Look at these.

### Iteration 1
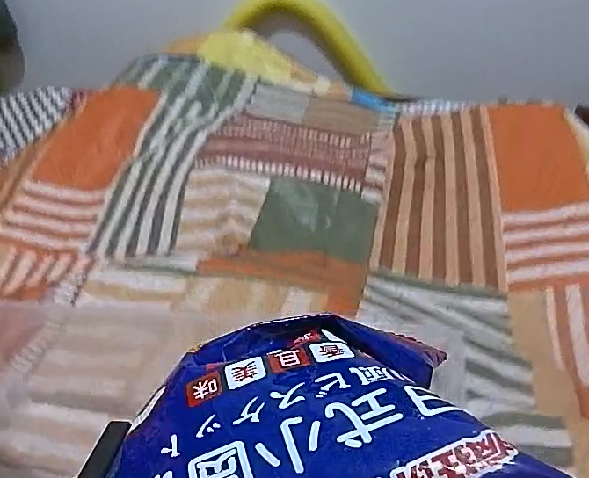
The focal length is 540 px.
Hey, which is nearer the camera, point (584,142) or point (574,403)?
point (574,403)
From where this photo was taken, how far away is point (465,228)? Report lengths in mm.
508 millimetres

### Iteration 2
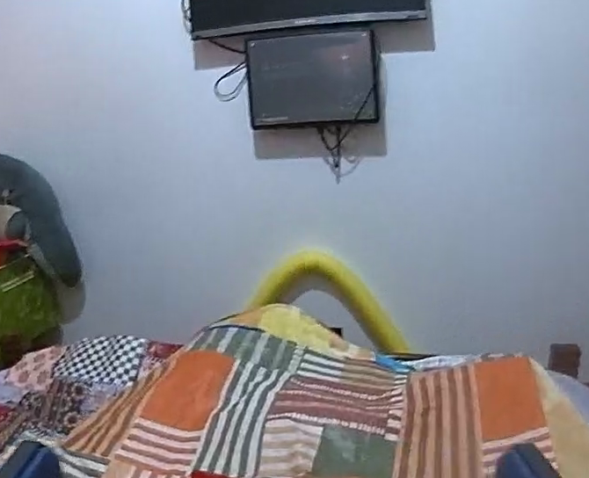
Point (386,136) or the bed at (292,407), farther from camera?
point (386,136)
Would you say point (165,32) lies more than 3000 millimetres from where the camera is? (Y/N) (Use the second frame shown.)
N
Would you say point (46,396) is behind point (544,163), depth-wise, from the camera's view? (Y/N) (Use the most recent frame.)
N
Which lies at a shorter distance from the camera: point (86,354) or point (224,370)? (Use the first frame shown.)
point (224,370)
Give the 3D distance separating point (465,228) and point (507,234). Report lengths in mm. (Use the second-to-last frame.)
42 millimetres
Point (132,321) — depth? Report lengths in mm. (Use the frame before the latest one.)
341 millimetres
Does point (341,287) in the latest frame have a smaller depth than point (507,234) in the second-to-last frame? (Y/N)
N
